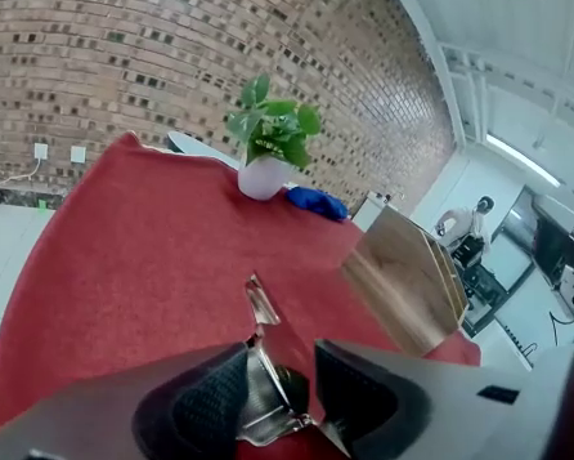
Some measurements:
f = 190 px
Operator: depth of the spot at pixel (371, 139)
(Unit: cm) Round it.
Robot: 218 cm.
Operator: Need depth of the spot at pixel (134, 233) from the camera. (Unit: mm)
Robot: Close to 195 mm.
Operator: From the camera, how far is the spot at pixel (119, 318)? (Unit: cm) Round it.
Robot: Estimated at 12 cm.
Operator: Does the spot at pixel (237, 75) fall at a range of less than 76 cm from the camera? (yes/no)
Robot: No
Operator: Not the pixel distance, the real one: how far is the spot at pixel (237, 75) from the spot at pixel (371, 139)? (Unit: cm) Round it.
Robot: 169 cm
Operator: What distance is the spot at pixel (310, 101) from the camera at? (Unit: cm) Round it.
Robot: Close to 155 cm.
